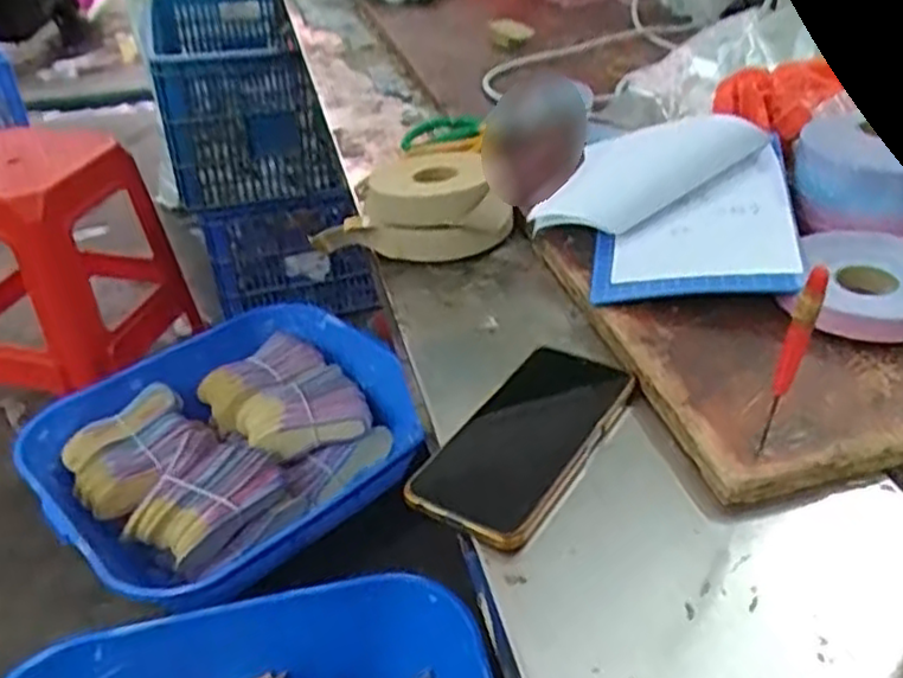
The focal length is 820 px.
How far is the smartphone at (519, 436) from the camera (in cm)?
49.5
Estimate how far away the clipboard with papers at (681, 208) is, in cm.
62.8
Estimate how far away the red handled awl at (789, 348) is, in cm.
41.8
